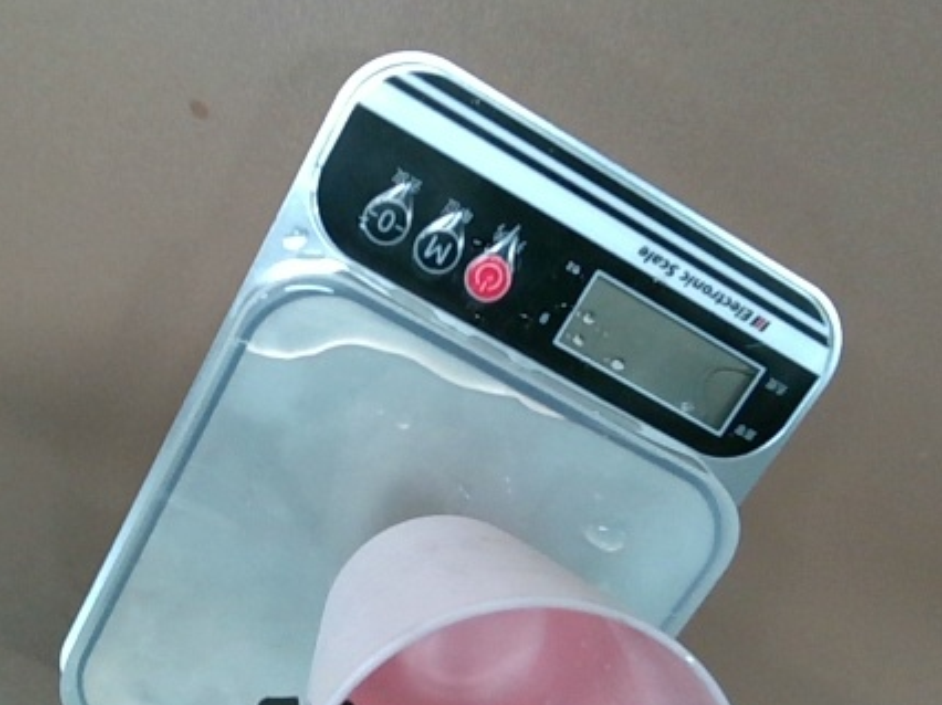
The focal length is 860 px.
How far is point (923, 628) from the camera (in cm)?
27.7
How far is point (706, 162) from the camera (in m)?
0.226
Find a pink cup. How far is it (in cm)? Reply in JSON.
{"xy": [511, 697], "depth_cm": 21.2}
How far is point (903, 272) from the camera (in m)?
0.237
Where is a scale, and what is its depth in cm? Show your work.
Position in the image: (480, 325)
Edges: (203, 364), (682, 622)
Apparent size = sqrt((682 - 203)^2 + (622 - 364)^2) = 544 px
True size: about 14.5 cm
Depth = focal length * true size / apparent size = 860 * 14.5 / 544 = 22.9 cm
